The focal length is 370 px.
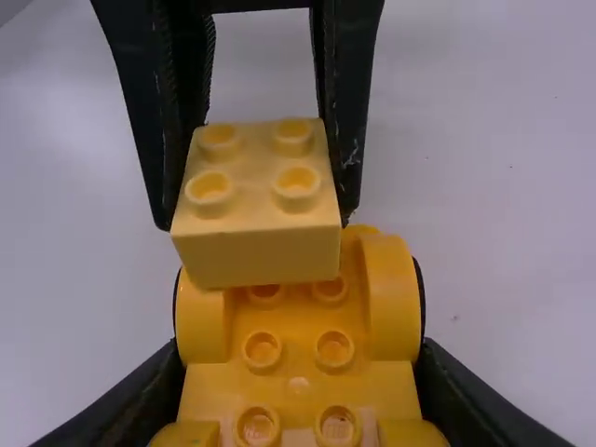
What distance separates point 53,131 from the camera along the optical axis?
188 millimetres

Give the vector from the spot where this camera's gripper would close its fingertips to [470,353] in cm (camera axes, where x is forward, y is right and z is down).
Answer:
(0.9, 4.9, 0.1)

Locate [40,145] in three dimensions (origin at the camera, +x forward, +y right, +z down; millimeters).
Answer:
(181, -130, -41)

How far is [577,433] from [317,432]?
68 millimetres

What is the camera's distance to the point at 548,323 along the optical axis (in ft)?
0.354

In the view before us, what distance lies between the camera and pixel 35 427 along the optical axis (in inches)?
3.87

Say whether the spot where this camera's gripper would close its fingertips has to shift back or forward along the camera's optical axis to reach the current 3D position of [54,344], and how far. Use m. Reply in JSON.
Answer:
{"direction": "forward", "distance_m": 0.019}

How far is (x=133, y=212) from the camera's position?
0.484 ft

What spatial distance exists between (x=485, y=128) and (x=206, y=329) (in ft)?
0.500

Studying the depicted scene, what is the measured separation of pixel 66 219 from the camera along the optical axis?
14.8cm

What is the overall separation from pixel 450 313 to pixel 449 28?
204 mm

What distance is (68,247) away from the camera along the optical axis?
13.8cm

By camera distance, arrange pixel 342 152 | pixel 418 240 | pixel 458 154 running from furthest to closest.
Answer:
pixel 458 154 > pixel 418 240 > pixel 342 152

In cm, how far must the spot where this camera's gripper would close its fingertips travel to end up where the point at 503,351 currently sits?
5.8

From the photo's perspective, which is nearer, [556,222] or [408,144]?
[556,222]

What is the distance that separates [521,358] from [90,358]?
12.7cm

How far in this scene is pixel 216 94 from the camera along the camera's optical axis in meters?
0.201

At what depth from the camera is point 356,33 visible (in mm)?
69

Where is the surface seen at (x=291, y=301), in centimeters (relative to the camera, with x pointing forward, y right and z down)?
(9.3, -0.2, 1.9)

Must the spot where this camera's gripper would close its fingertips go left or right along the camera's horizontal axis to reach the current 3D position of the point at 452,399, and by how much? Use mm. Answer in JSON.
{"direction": "right", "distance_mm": 26}

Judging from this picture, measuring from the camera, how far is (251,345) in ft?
0.283

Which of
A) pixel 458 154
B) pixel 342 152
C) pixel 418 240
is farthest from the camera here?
pixel 458 154

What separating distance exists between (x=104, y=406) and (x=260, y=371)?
3.2 centimetres

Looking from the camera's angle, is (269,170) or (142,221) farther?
(142,221)

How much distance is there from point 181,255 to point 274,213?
0.070 feet

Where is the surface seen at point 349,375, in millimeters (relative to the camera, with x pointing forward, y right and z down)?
(82, 11, 33)

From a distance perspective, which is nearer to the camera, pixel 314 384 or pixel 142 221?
pixel 314 384
